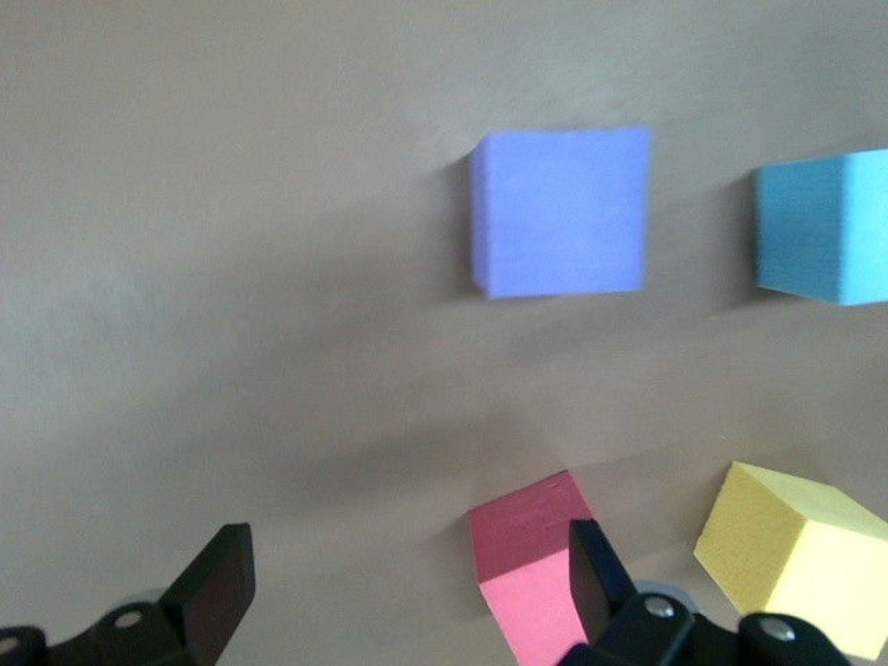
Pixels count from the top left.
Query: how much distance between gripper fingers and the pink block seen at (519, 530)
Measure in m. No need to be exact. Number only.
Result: 0.11
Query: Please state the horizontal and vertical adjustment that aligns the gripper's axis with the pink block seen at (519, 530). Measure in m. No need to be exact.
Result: right 0.05 / down 0.05
